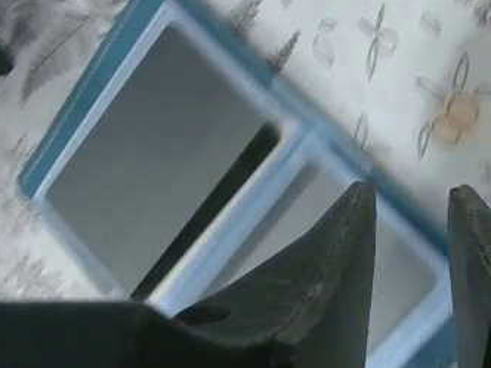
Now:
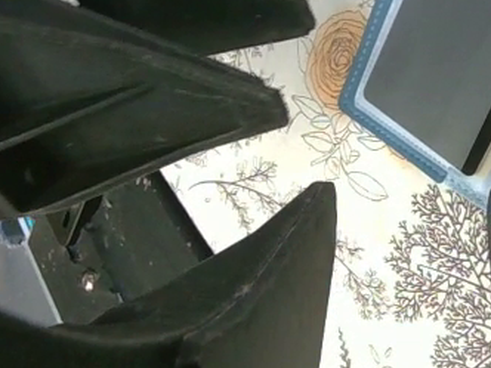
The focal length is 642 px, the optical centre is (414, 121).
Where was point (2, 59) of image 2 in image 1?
out of view
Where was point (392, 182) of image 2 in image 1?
out of view
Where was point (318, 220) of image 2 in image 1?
on the gripper
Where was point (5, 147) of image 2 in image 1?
out of view
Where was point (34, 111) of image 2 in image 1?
out of view
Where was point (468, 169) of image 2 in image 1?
out of view
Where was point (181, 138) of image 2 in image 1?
moved
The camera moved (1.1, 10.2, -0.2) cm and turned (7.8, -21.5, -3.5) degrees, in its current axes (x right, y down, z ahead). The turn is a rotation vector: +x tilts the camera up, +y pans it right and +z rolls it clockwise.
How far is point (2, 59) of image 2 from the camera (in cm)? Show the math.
In image 1: out of view, so can't triangulate
Estimated depth ≈ 16.2 cm
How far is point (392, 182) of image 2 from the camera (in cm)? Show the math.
In image 1: out of view, so can't triangulate
Estimated depth ≈ 22.9 cm
